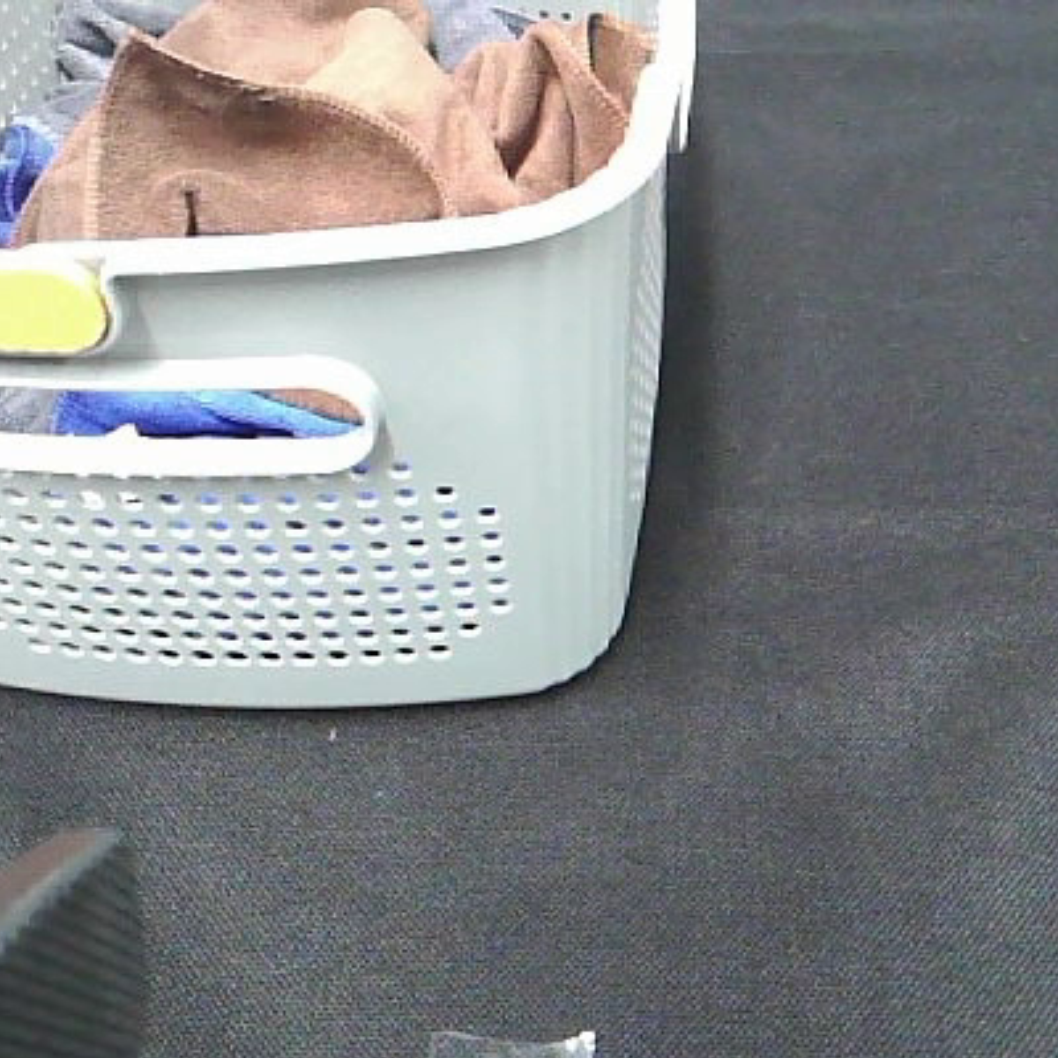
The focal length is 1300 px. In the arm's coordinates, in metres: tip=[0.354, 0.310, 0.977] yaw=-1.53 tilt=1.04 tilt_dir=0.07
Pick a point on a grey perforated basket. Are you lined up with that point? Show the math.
Grey perforated basket: pixel (310, 567)
Spot straight below the gripper: below the image
Error right in the image ≈ -0.088 m
Error up in the image ≈ 0.177 m
Image right, in the arm's axes = (cos(yaw), sin(yaw)) = (cos(-1.53), sin(-1.53)) = (0.041, -0.999)
Image up, in the arm's axes = (-sin(yaw), cos(yaw)) = (0.999, 0.041)
Move = error right * image right + error up * image up = -0.088 * (0.041, -0.999) + 0.177 * (0.999, 0.041) = (0.173, 0.095) m
New position = tip + move = (0.354, 0.310) + (0.173, 0.095) = (0.527, 0.405) m
Distance to move = sqrt(0.173^2 + 0.095^2) = 0.197 m
Lined up (within 0.02 m)? 0.197 >= 0.02, so no
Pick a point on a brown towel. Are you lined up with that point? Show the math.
Brown towel: pixel (310, 120)
Spot straight below the gripper: below the image
Error right in the image ≈ -0.106 m
Error up in the image ≈ 0.348 m
Image right, in the arm's axes = (cos(yaw), sin(yaw)) = (cos(-1.53), sin(-1.53)) = (0.041, -0.999)
Image up, in the arm's axes = (-sin(yaw), cos(yaw)) = (0.999, 0.041)
Move = error right * image right + error up * image up = -0.106 * (0.041, -0.999) + 0.348 * (0.999, 0.041) = (0.343, 0.120) m
New position = tip + move = (0.354, 0.310) + (0.343, 0.120) = (0.697, 0.430) m
Distance to move = sqrt(0.343^2 + 0.120^2) = 0.363 m
Lined up (within 0.02 m)? 0.363 >= 0.02, so no
